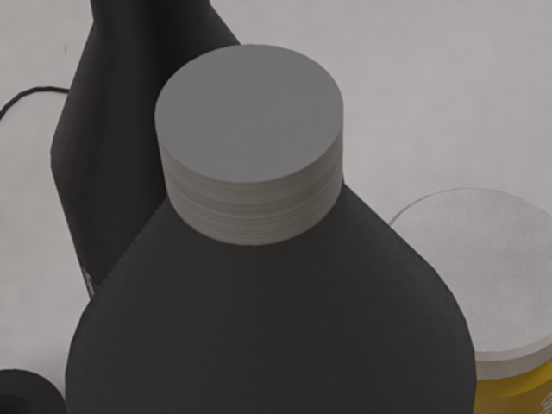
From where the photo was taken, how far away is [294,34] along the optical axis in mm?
637

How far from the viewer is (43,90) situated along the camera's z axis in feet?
2.012

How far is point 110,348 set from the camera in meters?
0.212

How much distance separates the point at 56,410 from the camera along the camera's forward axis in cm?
47.0

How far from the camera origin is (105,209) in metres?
0.315

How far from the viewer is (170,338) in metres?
0.196

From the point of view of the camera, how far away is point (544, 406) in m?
0.359

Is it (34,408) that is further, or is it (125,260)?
(34,408)

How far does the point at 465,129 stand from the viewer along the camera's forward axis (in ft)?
1.924

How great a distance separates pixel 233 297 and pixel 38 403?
0.309 metres

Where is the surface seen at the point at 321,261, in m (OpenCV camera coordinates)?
(0.008, 0.009, 0.187)

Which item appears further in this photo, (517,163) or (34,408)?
(517,163)

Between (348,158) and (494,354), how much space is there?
0.262 meters

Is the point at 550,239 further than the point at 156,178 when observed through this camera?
Yes

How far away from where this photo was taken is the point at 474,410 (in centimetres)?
34.4

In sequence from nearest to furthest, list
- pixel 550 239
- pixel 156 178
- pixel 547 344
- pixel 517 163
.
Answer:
pixel 156 178 < pixel 547 344 < pixel 550 239 < pixel 517 163

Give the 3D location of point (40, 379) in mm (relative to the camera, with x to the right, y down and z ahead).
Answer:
(-102, 75, 480)

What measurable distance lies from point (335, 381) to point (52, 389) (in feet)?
0.999

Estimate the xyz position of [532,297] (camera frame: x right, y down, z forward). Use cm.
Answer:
(7.8, 2.8, 33.7)

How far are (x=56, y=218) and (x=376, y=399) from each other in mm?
381

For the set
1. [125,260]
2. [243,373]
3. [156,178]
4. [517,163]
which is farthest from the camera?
[517,163]

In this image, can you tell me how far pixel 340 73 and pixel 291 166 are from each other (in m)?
0.455

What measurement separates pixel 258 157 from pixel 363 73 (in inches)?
17.91
